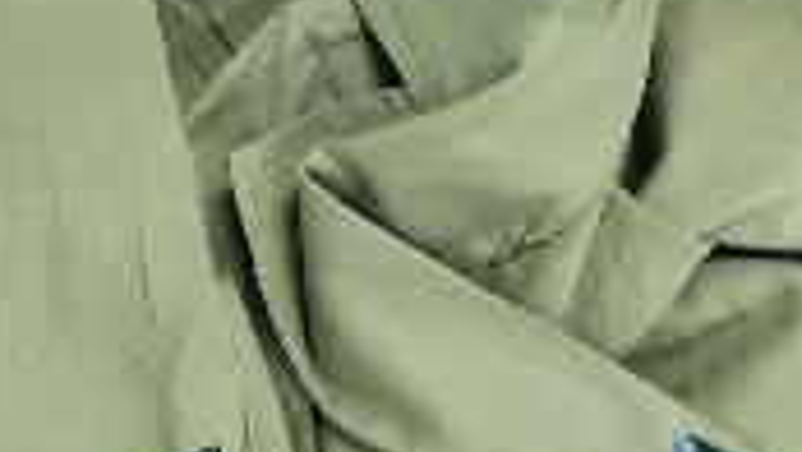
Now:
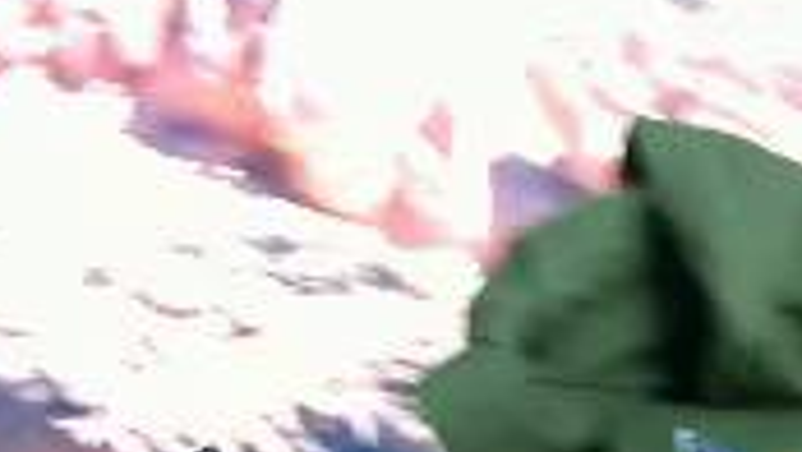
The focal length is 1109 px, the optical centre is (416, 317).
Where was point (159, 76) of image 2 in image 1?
out of view
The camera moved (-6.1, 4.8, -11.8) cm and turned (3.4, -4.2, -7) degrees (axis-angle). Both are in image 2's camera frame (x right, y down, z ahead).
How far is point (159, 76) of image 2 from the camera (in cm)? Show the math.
In image 1: out of view, so can't triangulate
Depth ≈ 38.6 cm
